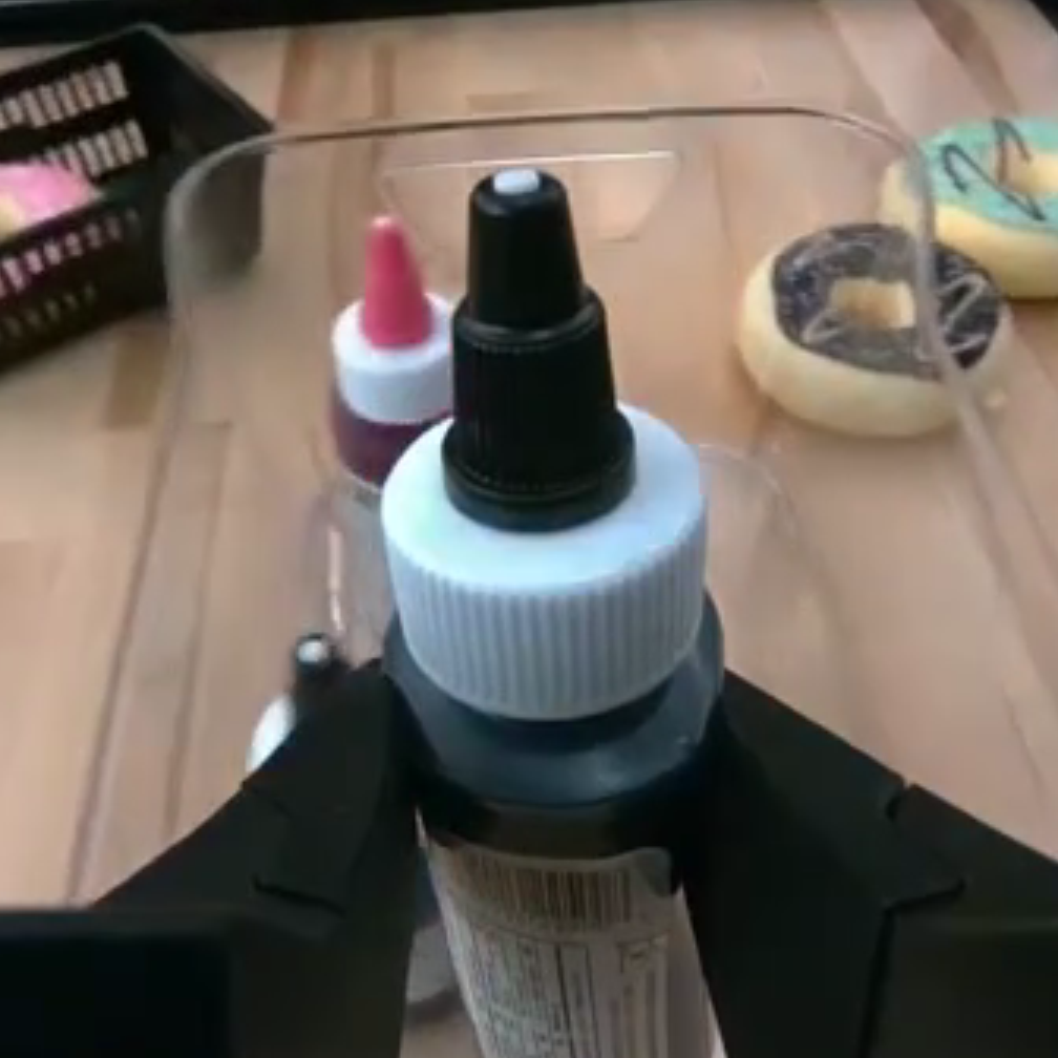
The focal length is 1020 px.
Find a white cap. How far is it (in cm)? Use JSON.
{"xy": [549, 618], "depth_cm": 7.6}
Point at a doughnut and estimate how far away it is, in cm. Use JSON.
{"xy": [1037, 190], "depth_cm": 34.3}
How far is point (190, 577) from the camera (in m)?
0.29
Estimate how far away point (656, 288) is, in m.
0.37
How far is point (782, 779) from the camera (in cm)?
7.6
